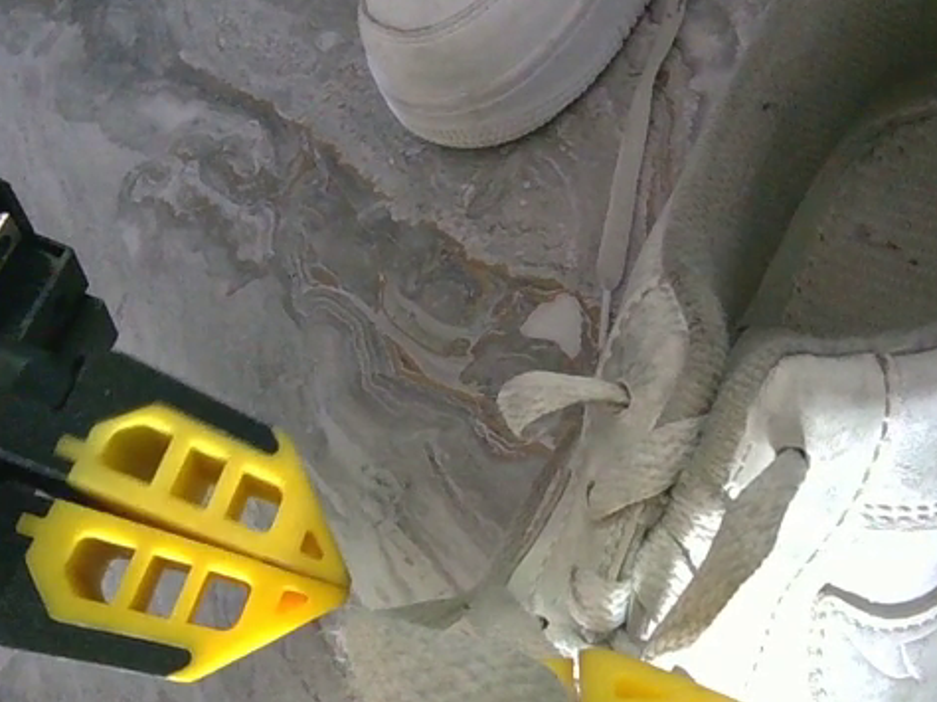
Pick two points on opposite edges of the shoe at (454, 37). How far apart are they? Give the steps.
Physical span ≈ 8.4 cm
Edges: (362, 37), (623, 37)
Apparent span = 623 − 362 = 261 px
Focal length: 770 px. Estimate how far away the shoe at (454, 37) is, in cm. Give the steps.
Depth = focal length × physical span / apparent span = 770 × 8.4 / 261 = 24.8 cm
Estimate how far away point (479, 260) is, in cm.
25.2
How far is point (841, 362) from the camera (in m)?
0.098
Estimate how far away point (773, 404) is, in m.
0.094
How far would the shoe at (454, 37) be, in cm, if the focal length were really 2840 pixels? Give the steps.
Depth = focal length × physical span / apparent span = 2840 × 8.4 / 261 = 91.4 cm
